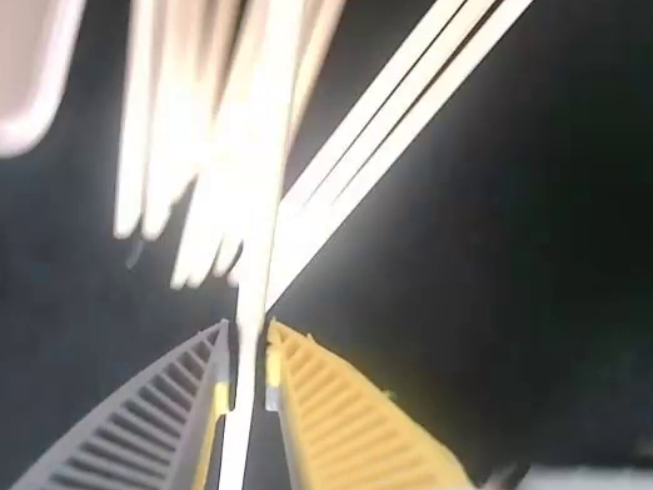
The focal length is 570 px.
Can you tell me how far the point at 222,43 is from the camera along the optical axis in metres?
0.17

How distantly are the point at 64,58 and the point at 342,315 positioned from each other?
118mm

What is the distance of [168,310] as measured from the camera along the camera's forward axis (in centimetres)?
19.2

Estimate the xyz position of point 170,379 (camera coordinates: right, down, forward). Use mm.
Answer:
(-30, 26, 107)

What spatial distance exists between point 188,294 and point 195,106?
62 millimetres

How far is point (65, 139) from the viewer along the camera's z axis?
17.8 centimetres

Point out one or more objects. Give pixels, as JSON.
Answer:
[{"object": "single chopstick", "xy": [268, 199]}]

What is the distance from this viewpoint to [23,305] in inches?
7.67

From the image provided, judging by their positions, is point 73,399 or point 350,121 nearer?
point 350,121

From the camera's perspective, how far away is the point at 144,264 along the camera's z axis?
18.8 cm

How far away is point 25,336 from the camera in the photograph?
0.20 m

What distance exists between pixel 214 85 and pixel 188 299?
70 mm

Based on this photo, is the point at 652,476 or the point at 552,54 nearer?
the point at 552,54

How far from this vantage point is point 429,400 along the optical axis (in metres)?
0.20

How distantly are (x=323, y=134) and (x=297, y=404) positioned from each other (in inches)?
3.66

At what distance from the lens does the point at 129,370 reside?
199 mm

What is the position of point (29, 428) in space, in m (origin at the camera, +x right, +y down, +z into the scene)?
(-0.112, 0.069, 0.209)
